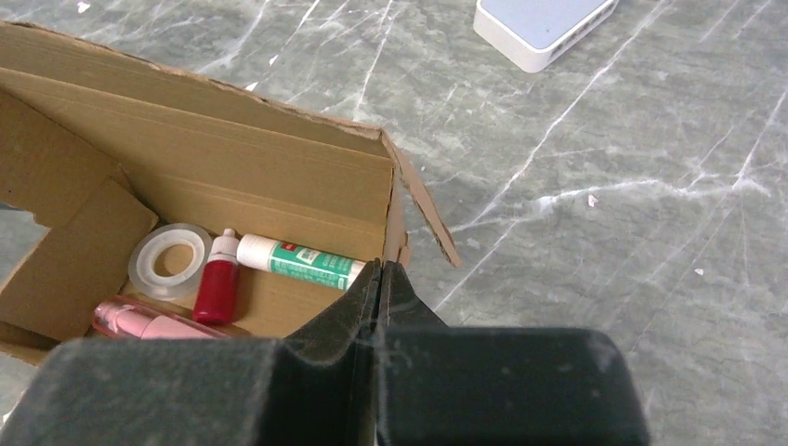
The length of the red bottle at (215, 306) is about 0.056 m.
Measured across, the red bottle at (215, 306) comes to 0.019 m.
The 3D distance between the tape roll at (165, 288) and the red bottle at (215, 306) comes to 0.037 m.
